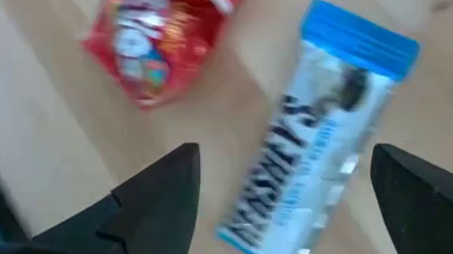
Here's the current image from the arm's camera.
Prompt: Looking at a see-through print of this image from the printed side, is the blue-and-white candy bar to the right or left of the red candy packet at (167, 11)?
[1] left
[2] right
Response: 2

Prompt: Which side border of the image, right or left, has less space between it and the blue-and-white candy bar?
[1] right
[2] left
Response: 1

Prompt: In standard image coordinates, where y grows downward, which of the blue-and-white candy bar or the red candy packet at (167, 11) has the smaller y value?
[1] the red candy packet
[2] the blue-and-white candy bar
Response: 1

